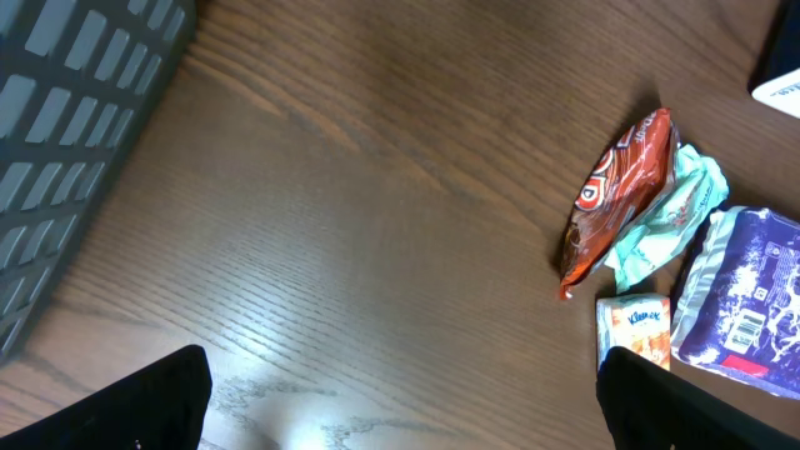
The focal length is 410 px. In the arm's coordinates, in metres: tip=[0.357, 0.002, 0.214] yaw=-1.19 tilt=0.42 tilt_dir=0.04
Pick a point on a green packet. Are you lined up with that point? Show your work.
Green packet: pixel (651, 241)
Where the gripper would land: (357, 250)
Offset right in the image ≈ 0.217 m
Offset up in the image ≈ 0.012 m
Image right, in the arm's axes = (cos(yaw), sin(yaw)) = (cos(-1.19), sin(-1.19)) = (0.372, -0.928)
Image up, in the arm's axes = (-sin(yaw), cos(yaw)) = (0.928, 0.372)
Move = offset right × image right + offset up × image up = 0.217 × (0.372, -0.928) + 0.012 × (0.928, 0.372) = (0.092, -0.197) m
New position = tip + move = (0.357, 0.002) + (0.092, -0.197) = (0.449, -0.195) m
Distance to move = √(0.092² + (-0.197)²) = 0.217 m
Lined up (within 0.02 m)? 0.217 ≥ 0.02, so no
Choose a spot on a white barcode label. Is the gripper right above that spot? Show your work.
White barcode label: pixel (748, 325)
Where the gripper would land: (357, 250)
Offset right in the image ≈ 0.289 m
Offset up in the image ≈ -0.050 m
Image right, in the arm's axes = (cos(yaw), sin(yaw)) = (cos(-1.19), sin(-1.19)) = (0.372, -0.928)
Image up, in the arm's axes = (-sin(yaw), cos(yaw)) = (0.928, 0.372)
Move = offset right × image right + offset up × image up = 0.289 × (0.372, -0.928) + (-0.050) × (0.928, 0.372) = (0.061, -0.287) m
New position = tip + move = (0.357, 0.002) + (0.061, -0.287) = (0.418, -0.285) m
Distance to move = √(0.061² + (-0.287)²) = 0.293 m
Lined up (within 0.02 m)? 0.293 ≥ 0.02, so no
